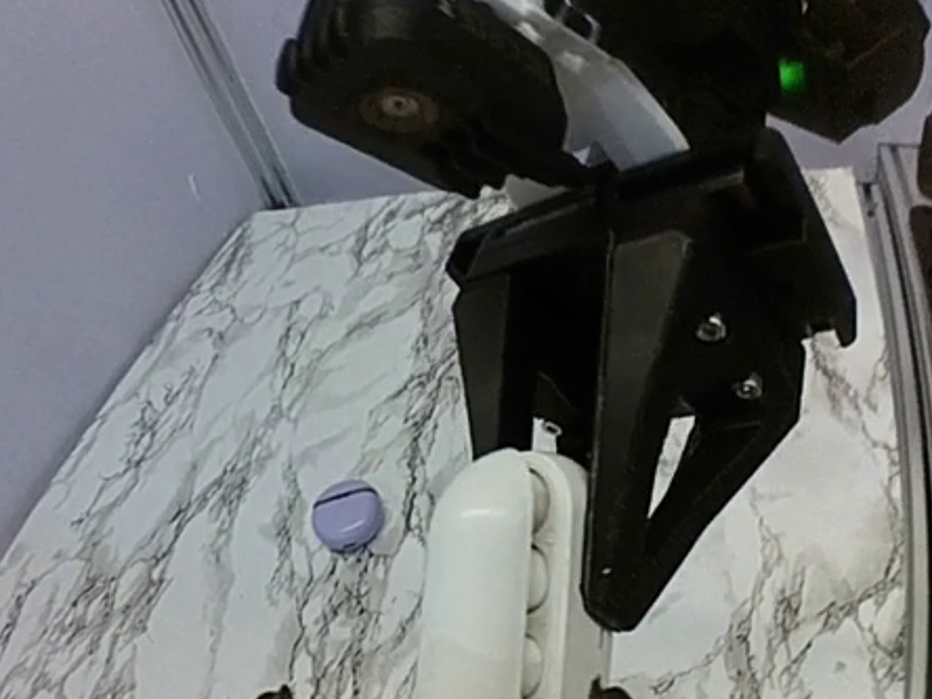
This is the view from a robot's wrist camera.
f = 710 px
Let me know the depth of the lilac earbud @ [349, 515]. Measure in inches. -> 17.9 inches
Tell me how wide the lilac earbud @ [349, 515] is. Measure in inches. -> 1.9 inches
